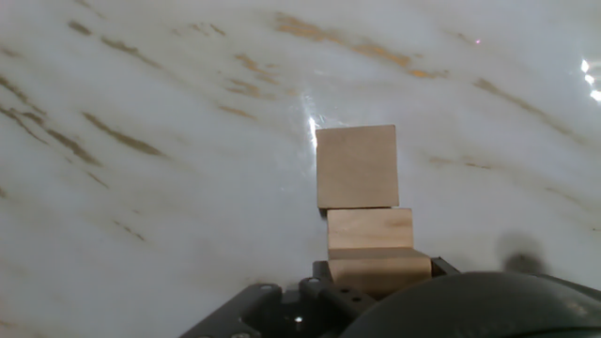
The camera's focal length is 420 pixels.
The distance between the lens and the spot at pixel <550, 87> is 12 in.
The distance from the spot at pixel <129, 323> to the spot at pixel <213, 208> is 4 in.
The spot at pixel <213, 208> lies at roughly 12 in from the camera.
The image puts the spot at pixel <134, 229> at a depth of 12 in.
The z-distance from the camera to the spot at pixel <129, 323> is 12 in.
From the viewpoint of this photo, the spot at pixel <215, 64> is 12 in away.
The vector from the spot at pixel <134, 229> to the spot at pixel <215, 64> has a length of 5 in.
